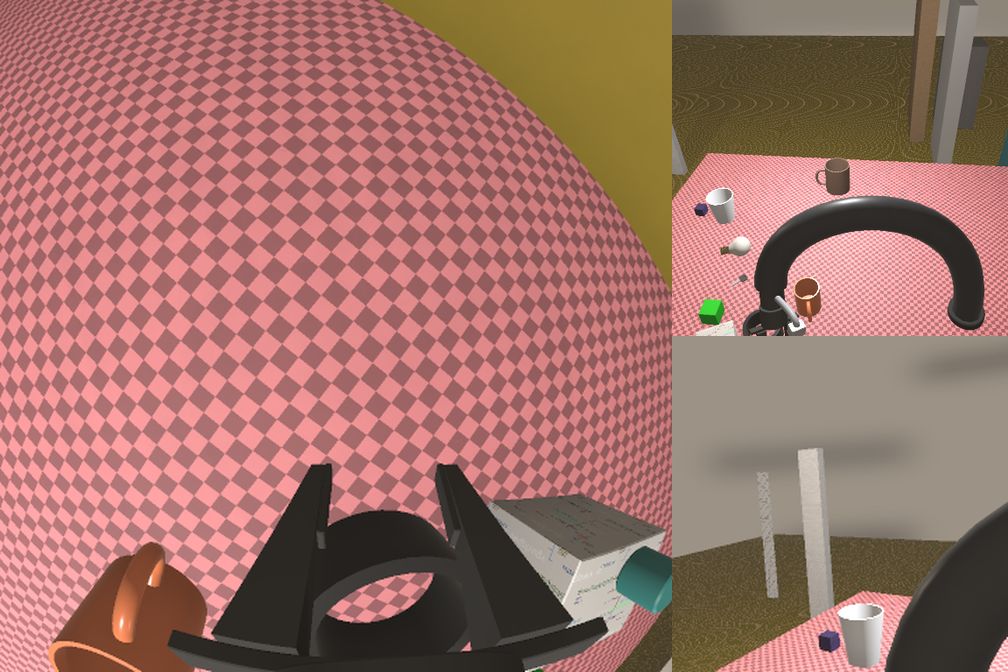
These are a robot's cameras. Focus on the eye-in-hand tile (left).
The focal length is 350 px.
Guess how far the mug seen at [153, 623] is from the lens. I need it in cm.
10.2

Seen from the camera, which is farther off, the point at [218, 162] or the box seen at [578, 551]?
point at [218, 162]

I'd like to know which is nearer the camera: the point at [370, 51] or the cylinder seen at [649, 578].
cylinder seen at [649, 578]

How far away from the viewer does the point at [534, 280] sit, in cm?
18.4

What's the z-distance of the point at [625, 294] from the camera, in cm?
19.7

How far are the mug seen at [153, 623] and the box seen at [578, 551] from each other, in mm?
192

